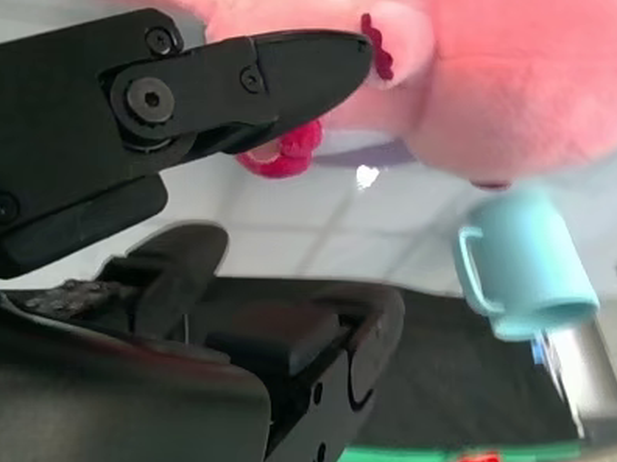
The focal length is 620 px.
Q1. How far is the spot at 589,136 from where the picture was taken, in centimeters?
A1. approx. 23.1 centimeters

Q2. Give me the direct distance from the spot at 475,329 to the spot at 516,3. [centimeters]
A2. approx. 94.7 centimeters

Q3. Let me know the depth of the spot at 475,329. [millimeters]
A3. approx. 1097 millimeters

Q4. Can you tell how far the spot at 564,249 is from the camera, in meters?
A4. approx. 0.454 meters

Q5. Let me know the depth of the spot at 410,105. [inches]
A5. approx. 9.1 inches

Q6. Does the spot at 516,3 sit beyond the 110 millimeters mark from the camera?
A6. yes

